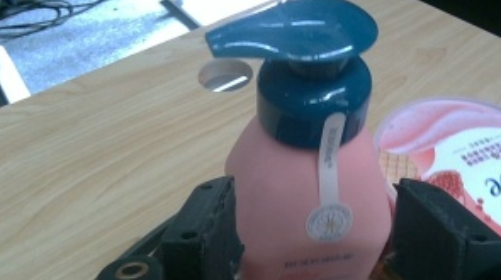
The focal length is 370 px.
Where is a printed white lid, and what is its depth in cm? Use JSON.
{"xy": [476, 150], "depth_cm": 17.7}
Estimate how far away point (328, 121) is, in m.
0.114
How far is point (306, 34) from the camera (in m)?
0.106
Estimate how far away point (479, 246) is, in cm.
7.3
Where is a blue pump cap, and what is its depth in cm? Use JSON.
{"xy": [313, 31], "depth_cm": 10.7}
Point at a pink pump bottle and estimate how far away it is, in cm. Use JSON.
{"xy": [303, 165], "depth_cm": 12.6}
